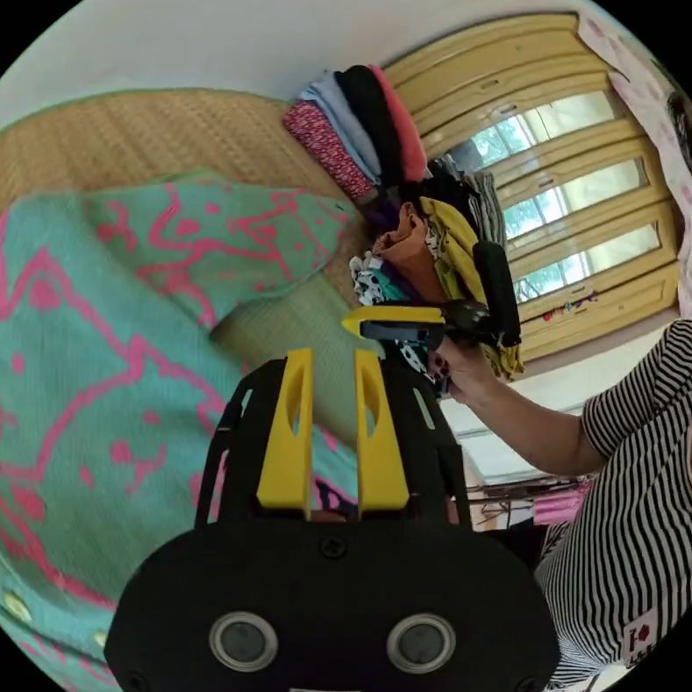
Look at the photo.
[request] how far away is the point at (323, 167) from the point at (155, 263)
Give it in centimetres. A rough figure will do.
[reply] 52 centimetres
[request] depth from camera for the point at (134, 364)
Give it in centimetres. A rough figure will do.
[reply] 13 centimetres
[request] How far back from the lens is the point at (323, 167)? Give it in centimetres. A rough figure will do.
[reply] 53 centimetres
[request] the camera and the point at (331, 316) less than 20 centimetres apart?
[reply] nope
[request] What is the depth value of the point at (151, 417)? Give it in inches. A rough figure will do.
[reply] 5 inches
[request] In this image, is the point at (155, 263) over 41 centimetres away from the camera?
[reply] nope
